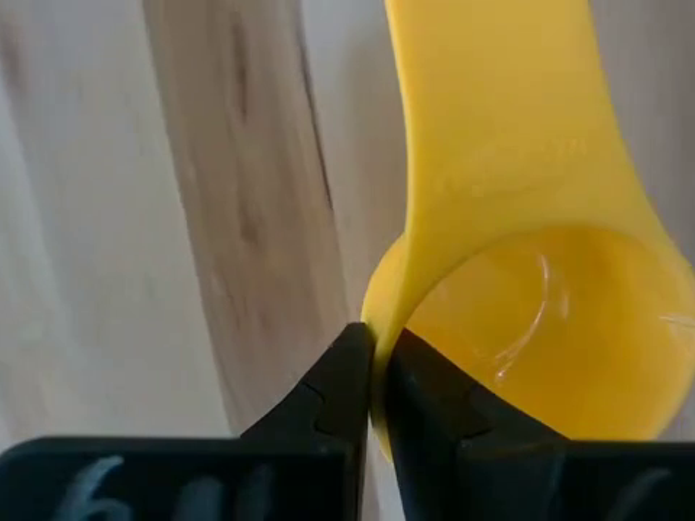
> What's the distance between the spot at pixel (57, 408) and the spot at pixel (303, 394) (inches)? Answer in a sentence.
Going straight from the spot at pixel (57, 408) to the spot at pixel (303, 394) covers 4.7 inches.
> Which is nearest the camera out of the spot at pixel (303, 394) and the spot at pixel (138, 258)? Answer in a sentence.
For the spot at pixel (303, 394) versus the spot at pixel (138, 258), closer to the camera is the spot at pixel (303, 394).
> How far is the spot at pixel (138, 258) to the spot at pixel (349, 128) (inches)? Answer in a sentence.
Measured point to point, the spot at pixel (138, 258) and the spot at pixel (349, 128) are 2.9 inches apart.
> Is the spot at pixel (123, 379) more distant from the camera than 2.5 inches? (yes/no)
Yes
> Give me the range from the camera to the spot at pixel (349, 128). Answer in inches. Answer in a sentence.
The spot at pixel (349, 128) sits 5.4 inches from the camera.
